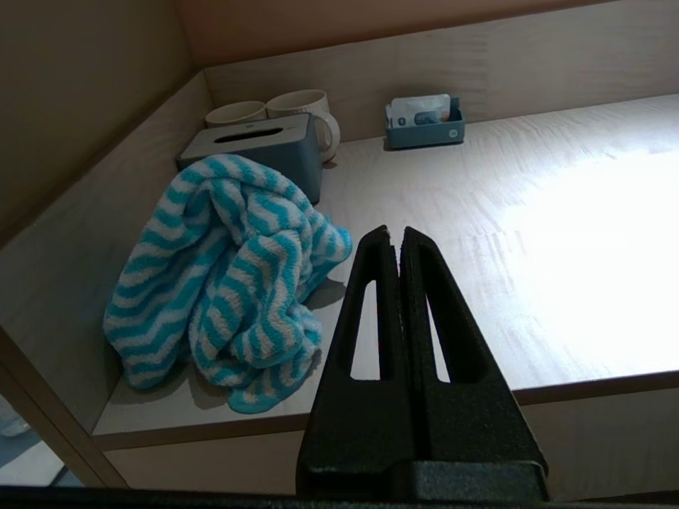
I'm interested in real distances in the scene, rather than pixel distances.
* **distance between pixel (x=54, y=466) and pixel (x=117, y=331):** 40 centimeters
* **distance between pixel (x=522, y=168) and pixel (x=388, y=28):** 29 centimeters
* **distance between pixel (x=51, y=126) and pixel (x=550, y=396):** 44 centimeters
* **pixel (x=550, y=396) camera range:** 32 centimeters
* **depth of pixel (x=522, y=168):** 59 centimeters
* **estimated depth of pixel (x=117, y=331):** 35 centimeters
